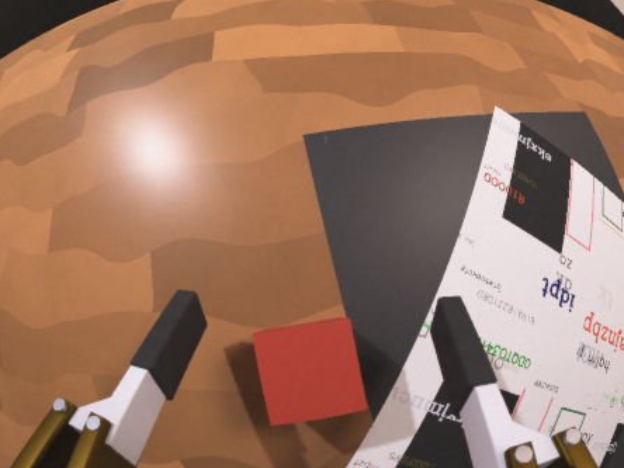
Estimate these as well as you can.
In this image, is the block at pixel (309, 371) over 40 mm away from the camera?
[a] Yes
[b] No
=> a
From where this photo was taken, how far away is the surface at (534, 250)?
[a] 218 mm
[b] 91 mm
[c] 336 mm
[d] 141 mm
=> d
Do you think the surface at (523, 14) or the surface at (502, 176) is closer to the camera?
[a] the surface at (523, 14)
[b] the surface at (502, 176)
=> b
